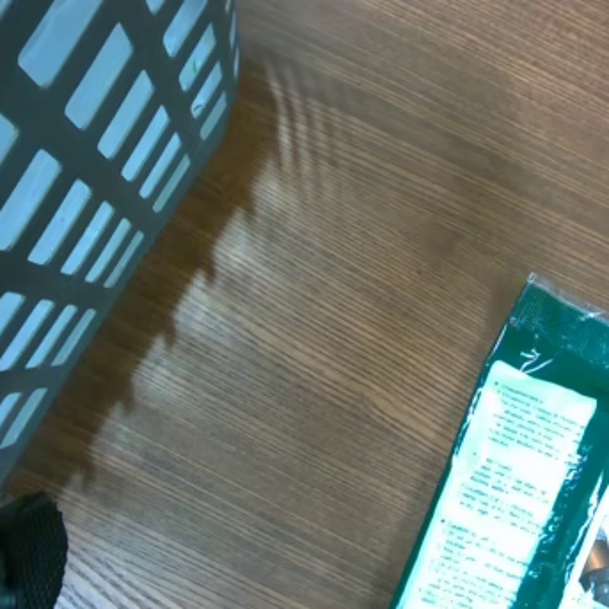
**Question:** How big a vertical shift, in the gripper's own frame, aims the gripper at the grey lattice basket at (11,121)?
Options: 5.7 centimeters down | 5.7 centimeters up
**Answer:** 5.7 centimeters up

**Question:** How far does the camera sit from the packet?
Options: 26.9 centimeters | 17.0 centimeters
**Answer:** 26.9 centimeters

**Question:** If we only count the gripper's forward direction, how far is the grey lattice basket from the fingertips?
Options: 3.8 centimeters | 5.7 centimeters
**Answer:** 5.7 centimeters

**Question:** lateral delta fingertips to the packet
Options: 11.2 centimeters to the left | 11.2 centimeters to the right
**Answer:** 11.2 centimeters to the right

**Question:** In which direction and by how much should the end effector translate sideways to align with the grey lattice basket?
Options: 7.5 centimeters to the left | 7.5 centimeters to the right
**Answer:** 7.5 centimeters to the left

